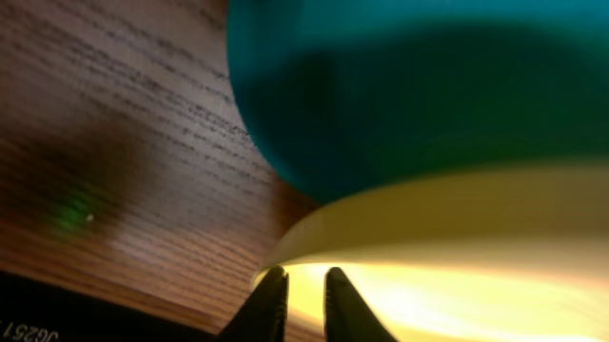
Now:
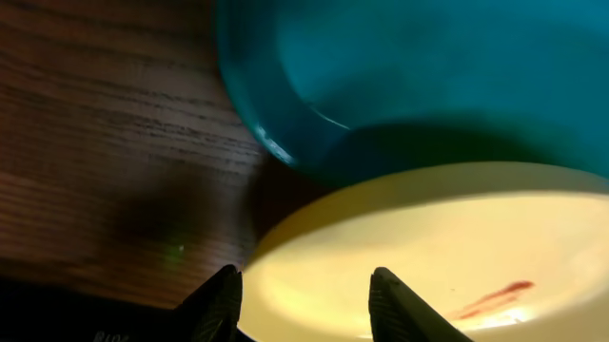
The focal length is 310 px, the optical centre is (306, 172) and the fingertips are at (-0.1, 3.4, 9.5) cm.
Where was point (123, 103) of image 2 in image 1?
[60, 13]
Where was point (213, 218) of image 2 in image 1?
[143, 191]
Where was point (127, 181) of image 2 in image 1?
[34, 120]
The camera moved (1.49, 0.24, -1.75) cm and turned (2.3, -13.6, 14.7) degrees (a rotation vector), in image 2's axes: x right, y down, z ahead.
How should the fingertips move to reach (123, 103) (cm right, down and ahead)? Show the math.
Match in image 1: (60, 13)
Lens distortion: small
With the camera's turn undone = (60, 13) rotated by (-2.3, 13.6, -14.7) degrees = (140, 98)
Parallax in x = 140 - 123 = 17 px
Pixels from centre = 140 - 306 = -166 px
Depth = (focal length × move right - pixels from centre × move ahead) / parallax = (310 × 1.49 - (-166) × (-1.75)) / 17 = (461.9 - 290.5) / 17 = 171.4 / 17 = 10.1 cm
Right of the camera = (x - centre x) × depth / focal length = (123 - 306) × 10.1 / 310 = -6.0 cm
Down from the camera = (y - centre y) × depth / focal length = (103 - 172) × 10.1 / 310 = -2.2 cm
From the fingertips = (right, down, depth) - fingertips = (-6.0, -2.2, 10.1) - (-0.1, 3.4, 9.5) = (-5.9, -5.6, 0.6) cm
Between the fingers? no
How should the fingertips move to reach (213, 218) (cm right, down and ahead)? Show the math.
Match in image 1: (143, 191)
Lens distortion: small
With the camera's turn undone = (143, 191) rotated by (-2.3, 13.6, -14.7) degrees = (237, 230)
Parallax in x = 237 - 213 = 24 px
Pixels from centre = 237 - 306 = -69 px
Depth = (focal length × move right - pixels from centre × move ahead) / parallax = (310 × 1.49 - (-69) × (-1.75)) / 24 = (461.9 - 120.75) / 24 = 341.15 / 24 = 14.2 cm
Right of the camera = (x - centre x) × depth / focal length = (213 - 306) × 14.2 / 310 = -4.3 cm
Down from the camera = (y - centre y) × depth / focal length = (218 - 172) × 14.2 / 310 = 2.1 cm
From the fingertips = (right, down, depth) - fingertips = (-4.3, 2.1, 14.2) - (-0.1, 3.4, 9.5) = (-4.2, -1.3, 4.7) cm
Between the fingers? no
